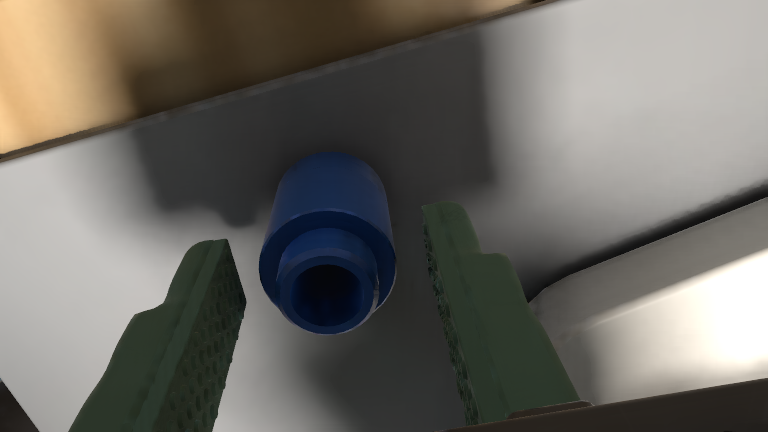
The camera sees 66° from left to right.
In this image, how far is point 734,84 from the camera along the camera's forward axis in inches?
6.78

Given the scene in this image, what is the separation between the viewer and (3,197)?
17.4 cm

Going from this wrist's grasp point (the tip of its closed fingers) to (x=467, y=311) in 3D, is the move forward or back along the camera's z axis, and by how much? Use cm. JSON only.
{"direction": "back", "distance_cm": 4.7}

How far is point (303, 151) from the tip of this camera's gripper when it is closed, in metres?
0.037

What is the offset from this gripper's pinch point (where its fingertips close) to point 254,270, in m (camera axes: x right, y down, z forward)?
(-0.028, 0.008, 0.038)

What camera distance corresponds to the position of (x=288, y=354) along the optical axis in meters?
0.205

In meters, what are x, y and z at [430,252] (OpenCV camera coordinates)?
(0.011, 0.009, 0.140)

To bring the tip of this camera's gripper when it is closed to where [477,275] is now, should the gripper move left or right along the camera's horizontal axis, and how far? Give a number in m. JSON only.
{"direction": "right", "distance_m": 0.031}

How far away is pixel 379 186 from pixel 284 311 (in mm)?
51

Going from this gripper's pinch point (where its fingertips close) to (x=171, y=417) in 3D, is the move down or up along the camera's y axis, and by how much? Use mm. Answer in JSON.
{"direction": "down", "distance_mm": 23}

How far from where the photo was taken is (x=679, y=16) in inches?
6.41

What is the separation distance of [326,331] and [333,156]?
0.054 m

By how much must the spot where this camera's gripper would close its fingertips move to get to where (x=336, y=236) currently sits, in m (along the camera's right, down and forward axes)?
(0.003, -0.005, -0.015)

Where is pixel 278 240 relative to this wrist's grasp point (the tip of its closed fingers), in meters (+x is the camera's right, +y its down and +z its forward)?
(-0.012, -0.004, -0.011)

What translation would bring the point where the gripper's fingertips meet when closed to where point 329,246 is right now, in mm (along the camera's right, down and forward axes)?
(1, -3, -20)

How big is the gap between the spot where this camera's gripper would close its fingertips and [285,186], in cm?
2.5

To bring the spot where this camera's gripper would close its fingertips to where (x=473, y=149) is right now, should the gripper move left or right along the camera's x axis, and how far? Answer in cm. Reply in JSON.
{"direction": "right", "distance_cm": 4.0}

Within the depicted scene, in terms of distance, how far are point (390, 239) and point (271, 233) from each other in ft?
0.095

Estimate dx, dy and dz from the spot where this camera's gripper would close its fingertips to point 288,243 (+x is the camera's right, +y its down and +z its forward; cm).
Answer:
(-0.9, -0.3, -1.1)

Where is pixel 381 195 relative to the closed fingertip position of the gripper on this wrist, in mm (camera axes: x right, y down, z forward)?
(13, -16, 13)
